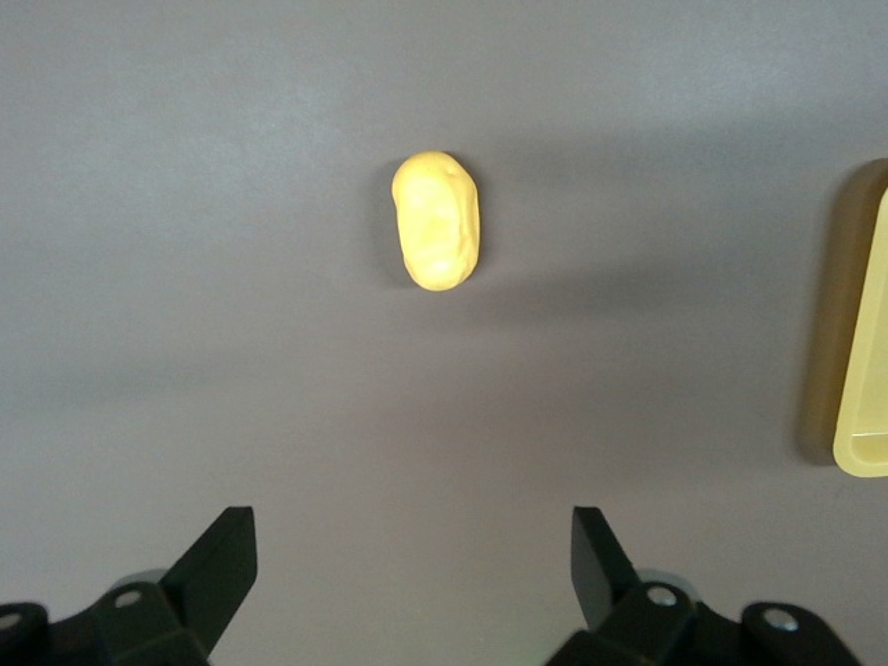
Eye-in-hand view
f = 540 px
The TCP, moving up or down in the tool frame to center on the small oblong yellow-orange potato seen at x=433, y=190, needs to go 14 cm up.
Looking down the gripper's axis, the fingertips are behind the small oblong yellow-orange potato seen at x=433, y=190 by 19 cm.
